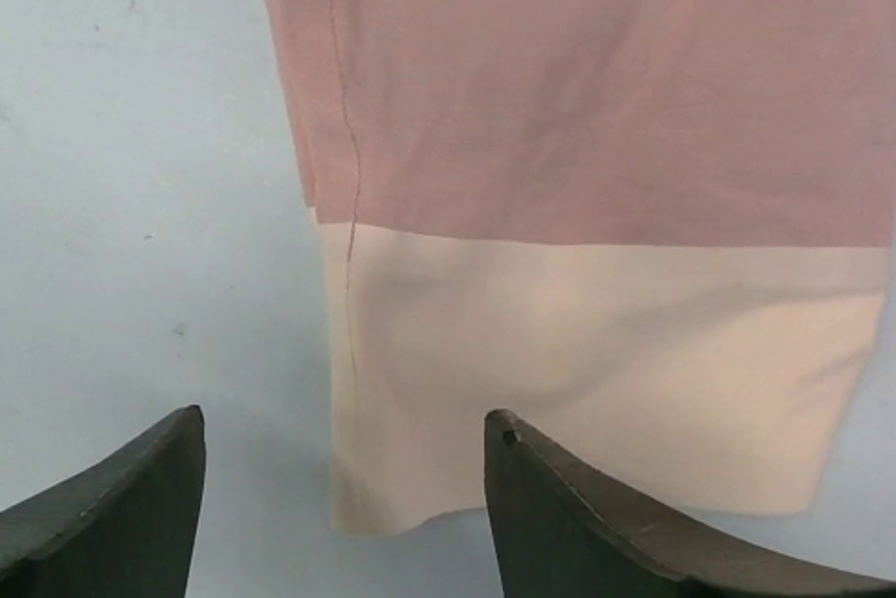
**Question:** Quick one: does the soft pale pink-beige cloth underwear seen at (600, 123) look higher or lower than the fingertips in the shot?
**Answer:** Higher

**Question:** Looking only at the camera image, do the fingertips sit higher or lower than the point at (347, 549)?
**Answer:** Higher

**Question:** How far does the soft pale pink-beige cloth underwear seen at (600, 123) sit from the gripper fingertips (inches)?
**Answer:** About 4.1 inches

